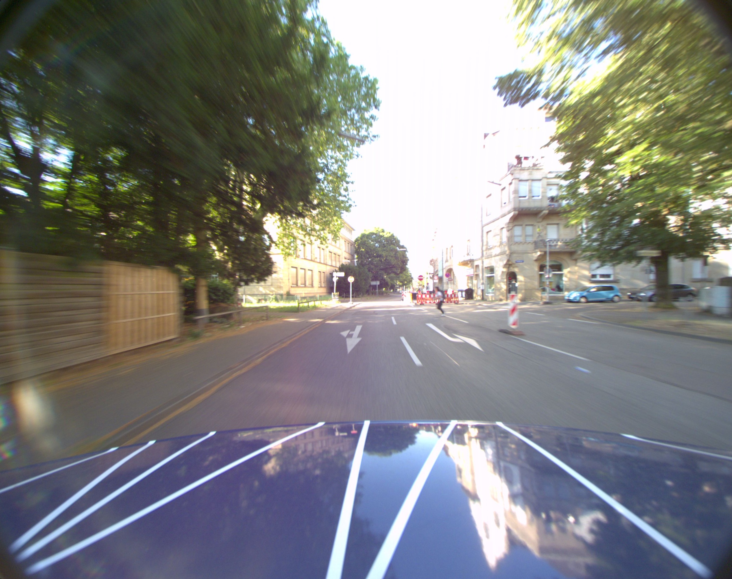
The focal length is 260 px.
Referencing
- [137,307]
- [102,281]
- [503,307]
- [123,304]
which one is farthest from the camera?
[503,307]

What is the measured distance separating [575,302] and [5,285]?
92.9 ft

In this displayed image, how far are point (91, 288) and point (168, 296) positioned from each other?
1839 millimetres

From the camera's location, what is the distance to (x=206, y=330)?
8.60m

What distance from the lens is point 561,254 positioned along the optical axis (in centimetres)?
2410

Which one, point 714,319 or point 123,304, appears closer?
point 123,304

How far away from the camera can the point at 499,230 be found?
2610cm

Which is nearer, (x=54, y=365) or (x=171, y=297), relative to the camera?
(x=54, y=365)

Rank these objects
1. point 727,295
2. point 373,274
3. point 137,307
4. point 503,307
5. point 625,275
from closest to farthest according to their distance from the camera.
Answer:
point 137,307, point 727,295, point 503,307, point 625,275, point 373,274

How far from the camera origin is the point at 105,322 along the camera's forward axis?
481 centimetres

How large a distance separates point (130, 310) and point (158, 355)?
1.26 metres

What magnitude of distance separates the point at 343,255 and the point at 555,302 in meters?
39.6

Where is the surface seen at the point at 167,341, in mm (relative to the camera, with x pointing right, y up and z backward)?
(-4908, -1213, -6310)

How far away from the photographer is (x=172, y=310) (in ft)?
21.2

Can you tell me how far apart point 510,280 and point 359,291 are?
81.9 feet

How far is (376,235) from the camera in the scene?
6282cm

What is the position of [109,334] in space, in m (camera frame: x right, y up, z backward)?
(-4.89, -0.80, -4.88)

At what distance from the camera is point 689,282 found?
76.8 ft

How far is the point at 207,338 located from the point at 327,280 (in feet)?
124

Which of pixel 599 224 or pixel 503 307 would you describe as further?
pixel 503 307

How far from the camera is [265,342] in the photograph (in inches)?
313

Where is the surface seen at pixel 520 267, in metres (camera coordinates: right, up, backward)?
(14.56, 2.34, -24.42)

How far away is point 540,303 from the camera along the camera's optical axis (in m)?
23.8
